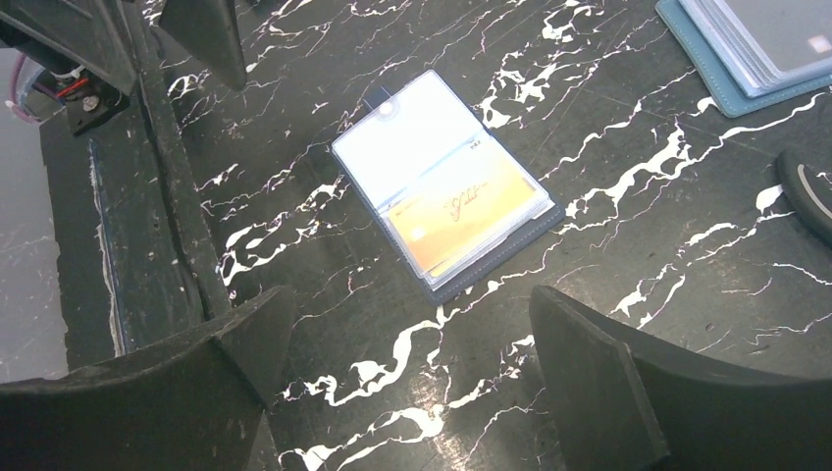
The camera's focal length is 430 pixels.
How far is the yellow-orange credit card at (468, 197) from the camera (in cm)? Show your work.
Actual size: about 8.9 cm
Edges: (405, 245), (514, 163)
Size in pixels = sqrt((514 - 405)^2 + (245 - 163)^2) = 136 px
Distance from the camera = focal length * actual size / size in pixels = 430 * 8.9 / 136 = 28.1 cm
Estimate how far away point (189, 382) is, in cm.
8.1
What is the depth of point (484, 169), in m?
0.28
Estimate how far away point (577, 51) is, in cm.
30.6
